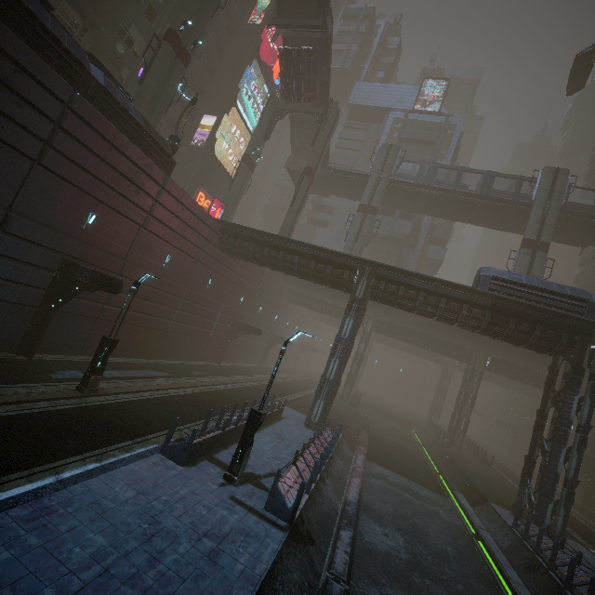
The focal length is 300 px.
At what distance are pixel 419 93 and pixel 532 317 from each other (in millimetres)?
51326

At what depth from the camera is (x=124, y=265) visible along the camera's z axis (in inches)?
704

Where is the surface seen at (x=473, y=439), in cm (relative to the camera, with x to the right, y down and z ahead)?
(3176, 2556, 5362)

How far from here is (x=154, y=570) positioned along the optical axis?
5.98 metres

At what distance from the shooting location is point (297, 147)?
37.3m

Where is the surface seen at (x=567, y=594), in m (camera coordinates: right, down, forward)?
(10.31, 11.33, 11.35)

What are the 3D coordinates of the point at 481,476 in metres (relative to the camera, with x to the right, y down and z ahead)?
(15.95, 15.55, 25.84)

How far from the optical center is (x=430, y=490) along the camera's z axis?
20719mm

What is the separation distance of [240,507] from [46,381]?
9704 millimetres

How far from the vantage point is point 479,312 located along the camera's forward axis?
18.7 m

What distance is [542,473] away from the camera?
60.5ft

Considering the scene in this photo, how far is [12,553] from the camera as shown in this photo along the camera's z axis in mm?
5281

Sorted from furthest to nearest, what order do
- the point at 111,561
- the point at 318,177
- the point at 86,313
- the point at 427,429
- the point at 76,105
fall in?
the point at 427,429 > the point at 318,177 > the point at 86,313 > the point at 76,105 > the point at 111,561

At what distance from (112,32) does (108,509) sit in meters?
32.2

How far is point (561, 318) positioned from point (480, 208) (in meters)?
20.0

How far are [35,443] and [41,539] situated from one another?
142 inches

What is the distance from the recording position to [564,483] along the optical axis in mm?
16203

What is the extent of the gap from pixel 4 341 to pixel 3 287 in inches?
105

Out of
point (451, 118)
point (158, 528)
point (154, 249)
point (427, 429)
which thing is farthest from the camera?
point (451, 118)

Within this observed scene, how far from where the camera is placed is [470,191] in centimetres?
3319

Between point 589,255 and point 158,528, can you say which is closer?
point 158,528

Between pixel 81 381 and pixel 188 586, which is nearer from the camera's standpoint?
pixel 188 586

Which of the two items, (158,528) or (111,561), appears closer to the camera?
(111,561)
